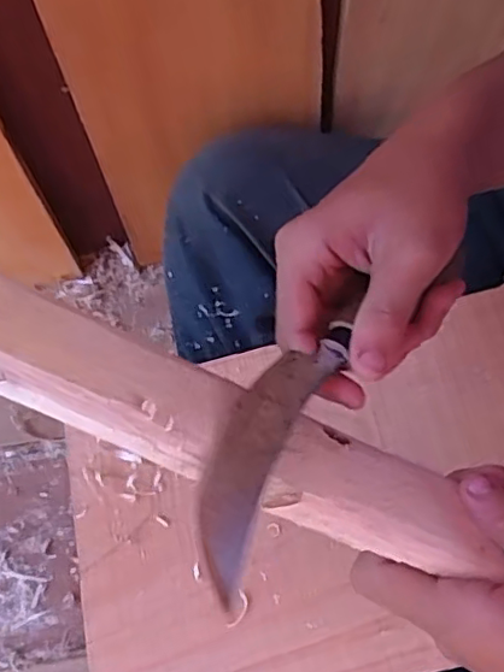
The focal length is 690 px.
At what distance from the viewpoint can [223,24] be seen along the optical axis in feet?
1.359

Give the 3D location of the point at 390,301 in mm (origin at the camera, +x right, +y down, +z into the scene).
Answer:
(55, -14, 274)

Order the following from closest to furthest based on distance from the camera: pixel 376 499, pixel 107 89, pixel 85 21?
1. pixel 376 499
2. pixel 85 21
3. pixel 107 89

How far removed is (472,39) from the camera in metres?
0.467

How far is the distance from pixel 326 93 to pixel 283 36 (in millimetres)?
67

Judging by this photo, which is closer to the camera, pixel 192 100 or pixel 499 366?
pixel 499 366

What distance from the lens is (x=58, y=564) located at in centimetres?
58.2

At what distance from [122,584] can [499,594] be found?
0.778 ft

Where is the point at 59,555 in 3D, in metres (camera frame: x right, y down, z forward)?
(-0.163, 0.187, 0.584)

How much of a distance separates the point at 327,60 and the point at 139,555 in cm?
34.1

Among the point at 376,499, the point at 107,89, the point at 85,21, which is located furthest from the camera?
the point at 107,89

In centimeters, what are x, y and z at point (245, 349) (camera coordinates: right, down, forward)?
(-0.4, 0.9, 44.7)

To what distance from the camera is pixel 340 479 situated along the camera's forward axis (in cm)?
26.1

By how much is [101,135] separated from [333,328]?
0.905 feet

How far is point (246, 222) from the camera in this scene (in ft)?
1.477

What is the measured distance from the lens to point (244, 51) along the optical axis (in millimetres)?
434

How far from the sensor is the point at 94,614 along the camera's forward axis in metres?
0.405

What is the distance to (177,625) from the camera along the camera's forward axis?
0.393 metres

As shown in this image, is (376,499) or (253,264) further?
(253,264)

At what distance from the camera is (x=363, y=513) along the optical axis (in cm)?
25.5

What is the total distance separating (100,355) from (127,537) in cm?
19.8

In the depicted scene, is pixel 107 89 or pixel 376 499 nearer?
pixel 376 499

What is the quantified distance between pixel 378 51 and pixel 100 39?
180 millimetres
